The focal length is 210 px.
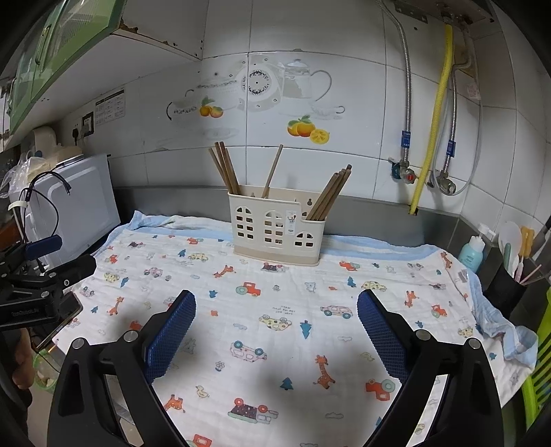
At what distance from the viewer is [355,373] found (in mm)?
231

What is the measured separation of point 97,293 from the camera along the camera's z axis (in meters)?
0.32

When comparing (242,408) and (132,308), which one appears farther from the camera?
(132,308)

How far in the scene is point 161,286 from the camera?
0.36 metres

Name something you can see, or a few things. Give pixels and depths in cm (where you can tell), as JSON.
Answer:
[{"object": "blue bottle", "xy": [474, 249]}, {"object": "cartoon-print cloth", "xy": [275, 309], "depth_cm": 34.0}, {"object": "cream utensil holder", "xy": [277, 236], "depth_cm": 42.3}]

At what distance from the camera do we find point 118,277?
0.37 m

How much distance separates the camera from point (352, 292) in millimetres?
375

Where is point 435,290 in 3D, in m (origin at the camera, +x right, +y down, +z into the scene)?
(0.354, 0.126, 0.357)

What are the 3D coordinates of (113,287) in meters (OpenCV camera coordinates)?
(-0.341, 0.113, 0.342)

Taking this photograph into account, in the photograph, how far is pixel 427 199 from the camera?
476 millimetres

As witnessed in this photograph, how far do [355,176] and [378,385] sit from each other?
0.45 metres

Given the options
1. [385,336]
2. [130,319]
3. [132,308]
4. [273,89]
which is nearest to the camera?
[385,336]

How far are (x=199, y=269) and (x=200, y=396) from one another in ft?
0.87

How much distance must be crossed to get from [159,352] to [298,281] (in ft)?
1.15

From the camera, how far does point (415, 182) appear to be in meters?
0.46

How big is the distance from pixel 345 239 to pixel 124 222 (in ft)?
2.37

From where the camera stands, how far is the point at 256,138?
0.48 meters

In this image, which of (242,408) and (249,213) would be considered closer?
(242,408)
